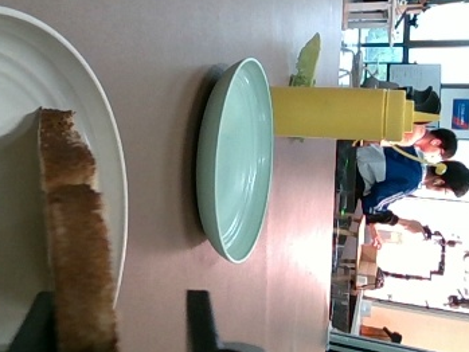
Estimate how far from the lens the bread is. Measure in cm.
It's about 14.2 centimetres away.
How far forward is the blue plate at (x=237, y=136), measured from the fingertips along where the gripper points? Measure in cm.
About 39.6 centimetres.
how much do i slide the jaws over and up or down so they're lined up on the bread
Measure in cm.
1.2 centimetres left and 3.1 centimetres up in the end effector's frame.
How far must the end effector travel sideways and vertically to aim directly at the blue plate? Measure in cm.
Needs 9.3 centimetres right and 1.3 centimetres up to point at the blue plate.
